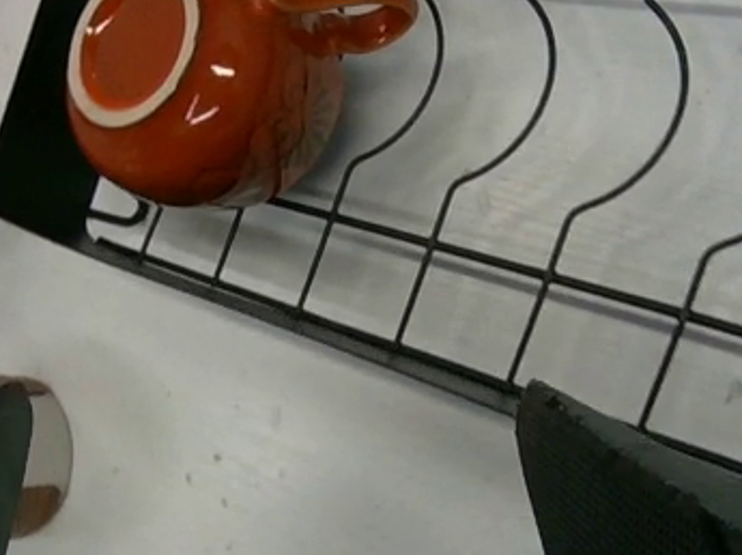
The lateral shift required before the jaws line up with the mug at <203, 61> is 1.8 cm to the left.
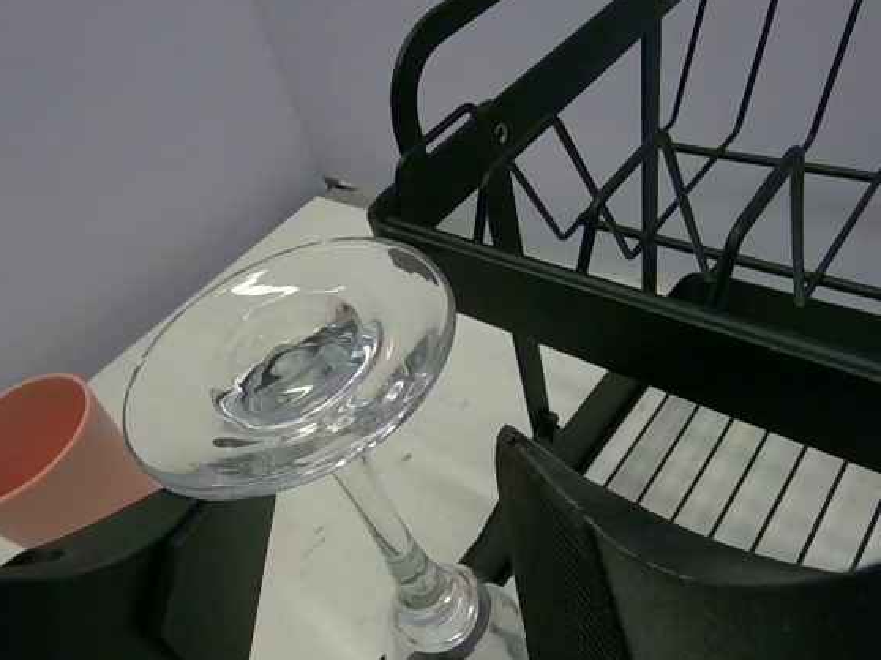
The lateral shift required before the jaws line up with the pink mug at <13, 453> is 21.3 cm to the left.
